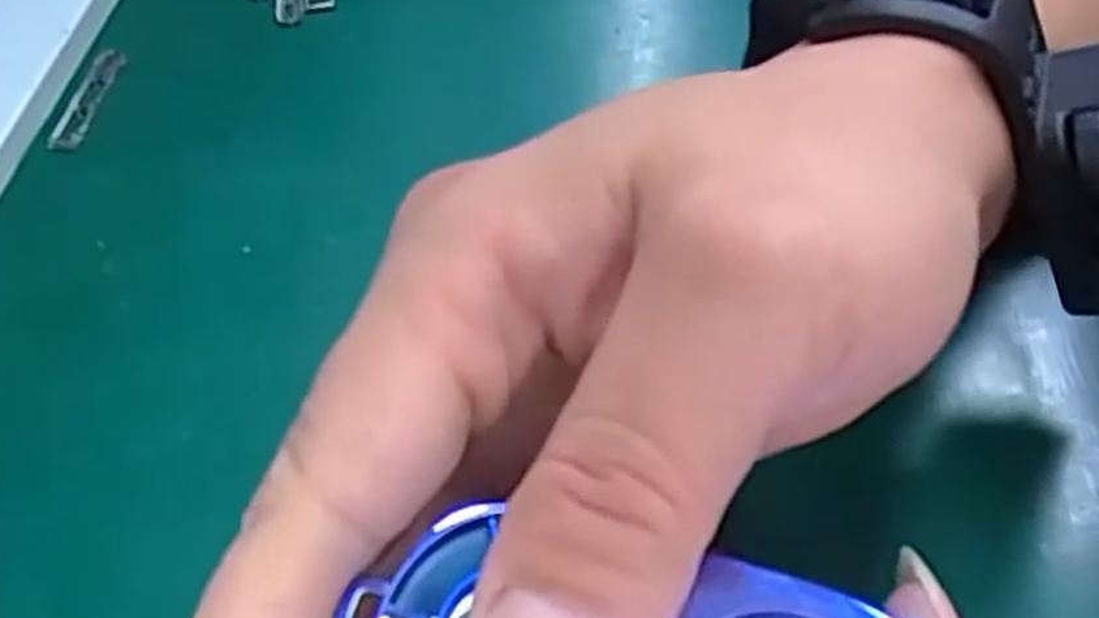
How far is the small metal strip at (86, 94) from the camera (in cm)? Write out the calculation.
Edges: (114, 49), (57, 152)
Real size ≈ 3.6 cm
Size in pixels = sqrt((114 - 57)^2 + (152 - 49)^2) = 118 px
Focal length ≈ 1020 px
Depth = focal length * real size / size in pixels = 1020 * 3.6 / 118 = 31.1 cm
